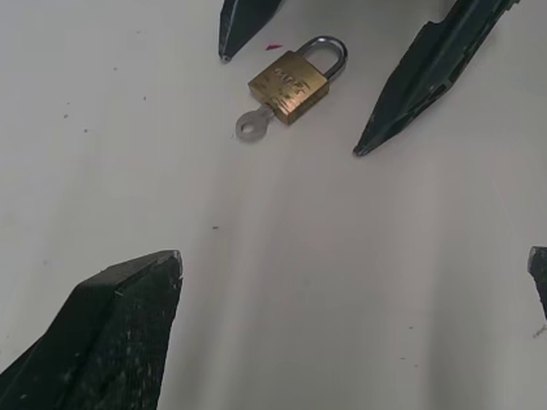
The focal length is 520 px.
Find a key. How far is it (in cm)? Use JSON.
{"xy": [255, 124], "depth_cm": 19.9}
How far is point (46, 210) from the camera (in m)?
0.19
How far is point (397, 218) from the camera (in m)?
0.18
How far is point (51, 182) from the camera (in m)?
0.19
